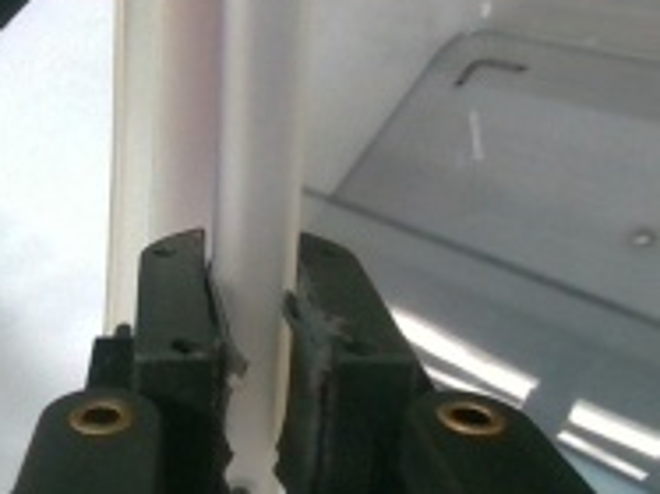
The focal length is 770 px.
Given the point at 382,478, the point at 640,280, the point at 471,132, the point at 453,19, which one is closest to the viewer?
the point at 382,478

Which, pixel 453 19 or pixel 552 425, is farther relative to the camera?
pixel 453 19

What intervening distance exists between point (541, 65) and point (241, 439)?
0.293 metres

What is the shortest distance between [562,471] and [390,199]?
0.259 m

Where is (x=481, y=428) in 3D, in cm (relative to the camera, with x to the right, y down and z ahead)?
(1.3, 1.7, 7.5)

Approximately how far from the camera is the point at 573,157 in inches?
12.59

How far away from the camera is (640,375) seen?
26.7cm

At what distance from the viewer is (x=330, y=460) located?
80mm

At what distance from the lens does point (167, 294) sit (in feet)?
0.292

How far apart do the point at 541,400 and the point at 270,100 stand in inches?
8.15

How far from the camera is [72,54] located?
1.419 feet

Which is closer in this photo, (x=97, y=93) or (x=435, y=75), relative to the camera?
(x=435, y=75)

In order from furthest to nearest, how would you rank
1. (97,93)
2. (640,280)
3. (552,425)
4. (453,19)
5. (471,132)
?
1. (97,93)
2. (453,19)
3. (471,132)
4. (640,280)
5. (552,425)

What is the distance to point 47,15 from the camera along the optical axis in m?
0.462

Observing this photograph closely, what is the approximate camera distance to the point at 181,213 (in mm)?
158

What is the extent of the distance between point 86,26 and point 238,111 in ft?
1.323

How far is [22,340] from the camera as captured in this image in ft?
1.059

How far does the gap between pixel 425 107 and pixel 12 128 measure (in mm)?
225

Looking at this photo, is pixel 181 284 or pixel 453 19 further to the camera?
pixel 453 19

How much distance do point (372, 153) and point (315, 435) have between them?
268 mm

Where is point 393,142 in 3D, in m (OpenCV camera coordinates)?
(0.025, -0.045, 0.342)

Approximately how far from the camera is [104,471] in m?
0.062

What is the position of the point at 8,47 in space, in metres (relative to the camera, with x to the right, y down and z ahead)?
(-0.200, -0.126, 0.454)
